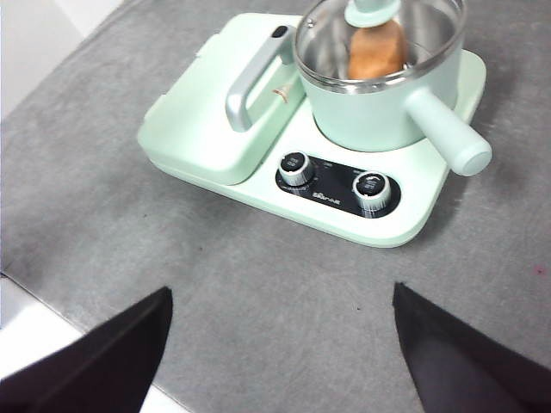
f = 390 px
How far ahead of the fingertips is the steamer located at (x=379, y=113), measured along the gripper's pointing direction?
about 0.253m
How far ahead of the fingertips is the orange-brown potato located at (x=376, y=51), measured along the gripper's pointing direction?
about 0.281m
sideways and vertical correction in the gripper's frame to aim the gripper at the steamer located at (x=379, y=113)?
right 0.087m; up 0.023m
